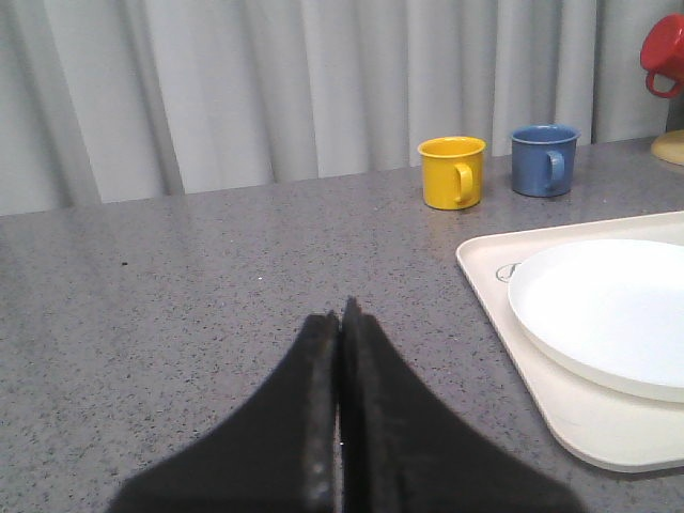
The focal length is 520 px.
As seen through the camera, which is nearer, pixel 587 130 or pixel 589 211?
pixel 589 211

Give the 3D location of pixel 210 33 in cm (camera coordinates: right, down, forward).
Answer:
(-16.8, -25.2, 66.8)

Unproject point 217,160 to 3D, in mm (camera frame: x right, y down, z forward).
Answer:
(-176, -101, 736)

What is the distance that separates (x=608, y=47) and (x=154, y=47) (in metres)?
0.606

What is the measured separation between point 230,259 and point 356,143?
28.5cm

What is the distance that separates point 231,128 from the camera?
0.720m

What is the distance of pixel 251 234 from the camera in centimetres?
60.1

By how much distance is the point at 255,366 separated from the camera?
1.259ft

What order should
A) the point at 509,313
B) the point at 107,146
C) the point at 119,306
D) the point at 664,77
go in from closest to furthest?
1. the point at 509,313
2. the point at 119,306
3. the point at 664,77
4. the point at 107,146

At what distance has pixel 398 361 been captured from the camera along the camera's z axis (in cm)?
9.3

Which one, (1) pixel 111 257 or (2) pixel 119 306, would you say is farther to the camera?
(1) pixel 111 257

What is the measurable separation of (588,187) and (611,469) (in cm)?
42.3

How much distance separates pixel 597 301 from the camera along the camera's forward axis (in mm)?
406

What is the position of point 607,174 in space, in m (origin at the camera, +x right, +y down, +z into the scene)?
(0.327, -0.072, 0.652)

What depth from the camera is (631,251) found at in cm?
44.0

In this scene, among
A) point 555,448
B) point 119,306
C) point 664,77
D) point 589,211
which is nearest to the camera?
point 555,448

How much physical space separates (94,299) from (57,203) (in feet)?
1.049

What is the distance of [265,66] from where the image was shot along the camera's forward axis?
70.9cm

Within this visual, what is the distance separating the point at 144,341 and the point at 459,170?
0.355 meters

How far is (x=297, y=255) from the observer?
0.538m

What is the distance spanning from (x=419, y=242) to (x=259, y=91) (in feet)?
1.081

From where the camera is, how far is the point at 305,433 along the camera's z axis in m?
0.069
